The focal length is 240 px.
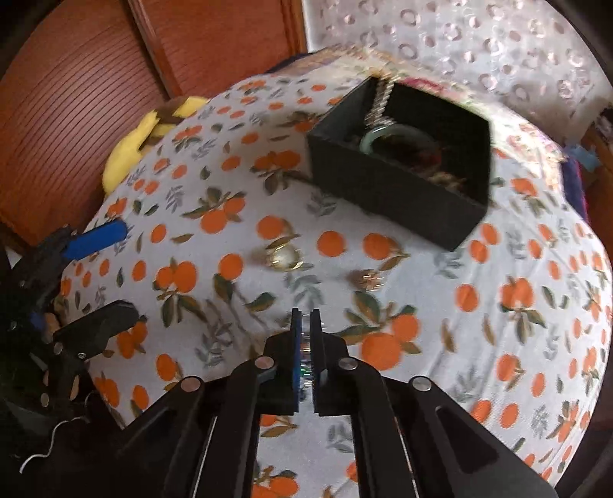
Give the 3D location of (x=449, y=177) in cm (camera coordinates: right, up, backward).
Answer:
(11.6, 6.6, -15.7)

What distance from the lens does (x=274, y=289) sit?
16.1 centimetres

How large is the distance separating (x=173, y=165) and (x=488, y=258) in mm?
338

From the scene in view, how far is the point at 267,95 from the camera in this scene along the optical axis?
0.276 metres

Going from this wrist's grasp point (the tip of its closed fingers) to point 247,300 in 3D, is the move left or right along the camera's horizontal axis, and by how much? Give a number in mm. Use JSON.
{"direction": "left", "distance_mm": 41}

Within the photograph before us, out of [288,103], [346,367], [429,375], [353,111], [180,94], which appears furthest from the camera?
[180,94]

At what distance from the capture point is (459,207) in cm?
11.6

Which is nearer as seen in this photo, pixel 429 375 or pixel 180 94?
pixel 429 375

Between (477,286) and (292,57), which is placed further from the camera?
(292,57)

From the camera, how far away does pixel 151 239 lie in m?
0.194

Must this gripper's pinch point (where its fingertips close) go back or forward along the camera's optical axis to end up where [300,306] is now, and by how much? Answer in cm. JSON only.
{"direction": "forward", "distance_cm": 2.5}

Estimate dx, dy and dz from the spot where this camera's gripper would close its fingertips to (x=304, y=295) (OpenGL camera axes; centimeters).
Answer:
(-0.2, 1.1, -2.8)

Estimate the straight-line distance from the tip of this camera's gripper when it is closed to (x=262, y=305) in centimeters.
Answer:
4.2

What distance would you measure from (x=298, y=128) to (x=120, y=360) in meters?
0.295

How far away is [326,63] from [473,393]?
117.0 centimetres

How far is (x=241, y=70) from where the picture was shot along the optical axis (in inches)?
29.05

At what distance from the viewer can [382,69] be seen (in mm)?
792

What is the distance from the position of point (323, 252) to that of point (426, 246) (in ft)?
0.257

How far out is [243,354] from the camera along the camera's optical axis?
14.5 cm

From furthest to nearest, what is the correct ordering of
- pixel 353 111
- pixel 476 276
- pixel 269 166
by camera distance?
pixel 269 166 > pixel 353 111 > pixel 476 276

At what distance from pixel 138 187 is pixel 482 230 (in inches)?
14.61

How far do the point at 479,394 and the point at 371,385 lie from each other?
124mm

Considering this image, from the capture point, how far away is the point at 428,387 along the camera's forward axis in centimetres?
6.2

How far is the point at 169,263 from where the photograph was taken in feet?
0.592

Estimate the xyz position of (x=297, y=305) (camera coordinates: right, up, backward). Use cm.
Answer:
(-0.5, -3.1, -15.5)

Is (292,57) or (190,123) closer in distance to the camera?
(190,123)

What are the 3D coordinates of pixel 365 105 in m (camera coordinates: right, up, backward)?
(0.059, 0.150, -0.190)
